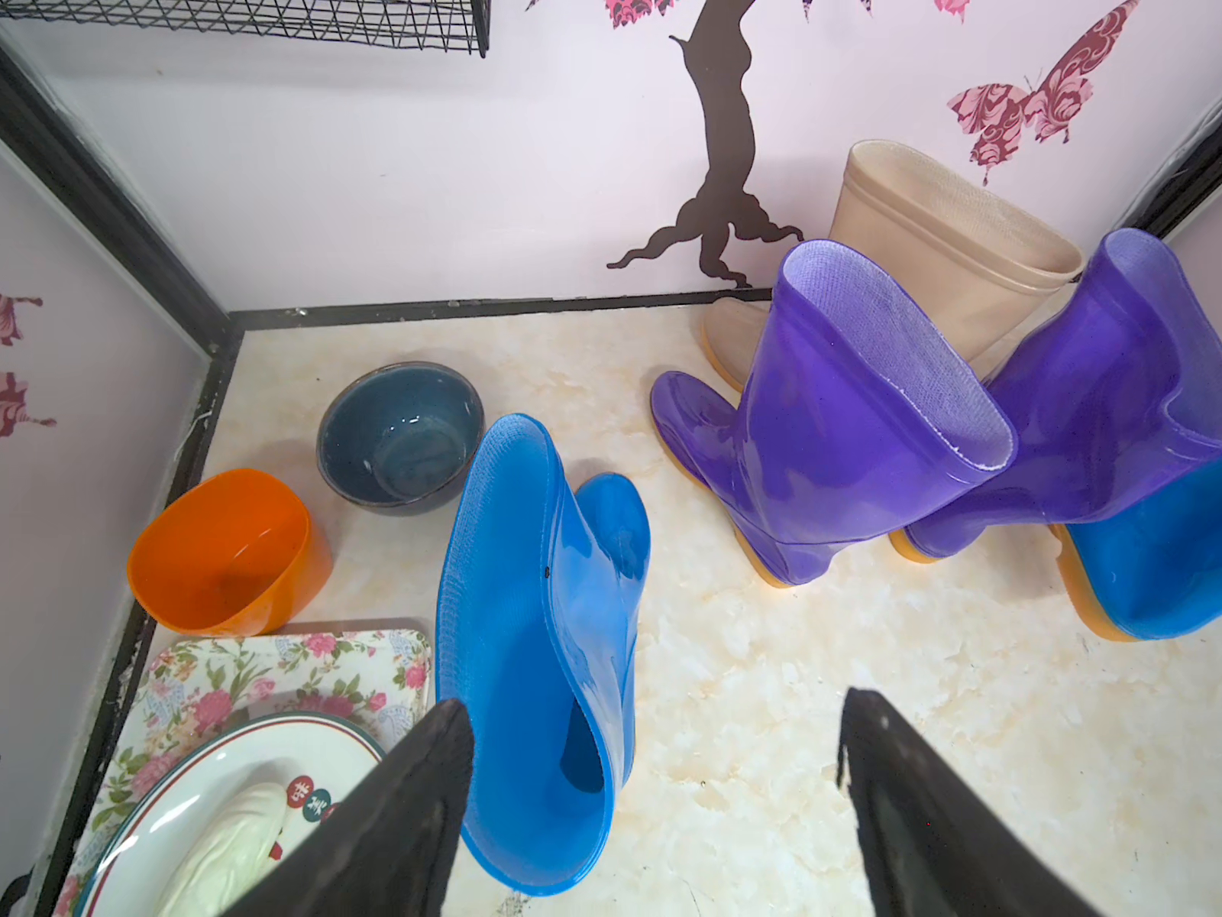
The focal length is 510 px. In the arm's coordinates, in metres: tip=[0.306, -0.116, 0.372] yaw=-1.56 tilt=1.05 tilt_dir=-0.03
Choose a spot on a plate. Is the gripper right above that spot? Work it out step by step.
Plate: at (311, 753)
Where the gripper would land: (614, 779)
Gap right in the picture ≈ -0.225 m
Gap up in the picture ≈ 0.015 m
Picture right, in the arm's axes = (cos(yaw), sin(yaw)) = (cos(-1.56), sin(-1.56)) = (0.011, -1.000)
Picture up, in the arm's axes = (-sin(yaw), cos(yaw)) = (1.000, 0.011)
Move = gap right × picture right + gap up × picture up = -0.225 × (0.011, -1.000) + 0.015 × (1.000, 0.011) = (0.013, 0.225) m
Target = tip + move = (0.306, -0.116) + (0.013, 0.225) = (0.319, 0.109) m
Length of the move = √(0.013² + 0.225²) = 0.225 m
Lined up (within 0.02 m)? 0.225 ≥ 0.02, so no
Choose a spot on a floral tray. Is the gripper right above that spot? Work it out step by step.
Floral tray: at (357, 676)
Where the gripper would land: (614, 779)
Gap right in the picture ≈ -0.212 m
Gap up in the picture ≈ 0.066 m
Picture right, in the arm's axes = (cos(yaw), sin(yaw)) = (cos(-1.56), sin(-1.56)) = (0.011, -1.000)
Picture up, in the arm's axes = (-sin(yaw), cos(yaw)) = (1.000, 0.011)
Move = gap right × picture right + gap up × picture up = -0.212 × (0.011, -1.000) + 0.066 × (1.000, 0.011) = (0.064, 0.213) m
Target = tip + move = (0.306, -0.116) + (0.064, 0.213) = (0.370, 0.097) m
Length of the move = √(0.064² + 0.213²) = 0.222 m
Lined up (within 0.02 m)? 0.222 ≥ 0.02, so no
